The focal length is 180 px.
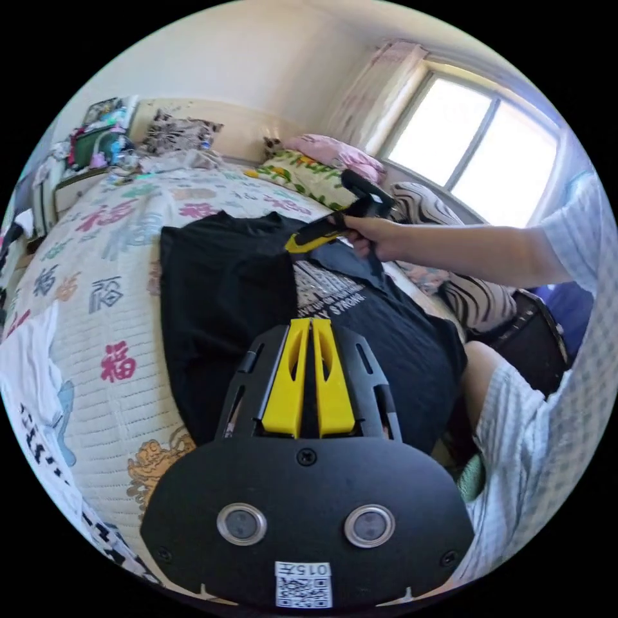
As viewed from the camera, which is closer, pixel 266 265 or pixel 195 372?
pixel 195 372

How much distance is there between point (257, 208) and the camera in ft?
1.714

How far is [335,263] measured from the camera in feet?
1.379

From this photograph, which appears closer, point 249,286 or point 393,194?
point 249,286

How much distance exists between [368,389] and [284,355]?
45mm

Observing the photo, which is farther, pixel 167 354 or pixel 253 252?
pixel 253 252

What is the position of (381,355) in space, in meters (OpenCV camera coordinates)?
(0.120, 0.069, 0.293)

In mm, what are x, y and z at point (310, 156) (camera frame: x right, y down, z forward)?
(-7, -1179, 1038)

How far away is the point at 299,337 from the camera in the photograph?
10.8 centimetres

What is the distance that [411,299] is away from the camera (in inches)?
19.53

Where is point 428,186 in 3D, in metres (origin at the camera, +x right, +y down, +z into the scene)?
(0.874, -0.962, 0.974)

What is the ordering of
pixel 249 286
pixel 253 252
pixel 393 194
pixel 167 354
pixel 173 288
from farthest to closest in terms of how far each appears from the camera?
pixel 393 194 → pixel 253 252 → pixel 249 286 → pixel 173 288 → pixel 167 354

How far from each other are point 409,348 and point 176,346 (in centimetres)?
39.8

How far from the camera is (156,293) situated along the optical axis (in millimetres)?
193

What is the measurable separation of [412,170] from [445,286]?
3.749 feet

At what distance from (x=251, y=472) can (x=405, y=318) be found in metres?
0.446

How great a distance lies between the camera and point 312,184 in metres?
0.985

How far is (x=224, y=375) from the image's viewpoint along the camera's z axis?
174 millimetres

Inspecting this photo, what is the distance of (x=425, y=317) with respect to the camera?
0.462 metres

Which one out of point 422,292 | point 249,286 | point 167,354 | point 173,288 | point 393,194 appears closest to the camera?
point 167,354

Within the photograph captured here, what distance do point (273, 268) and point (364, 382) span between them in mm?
279

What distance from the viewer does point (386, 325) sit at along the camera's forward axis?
356 mm

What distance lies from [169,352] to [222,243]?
0.240 metres
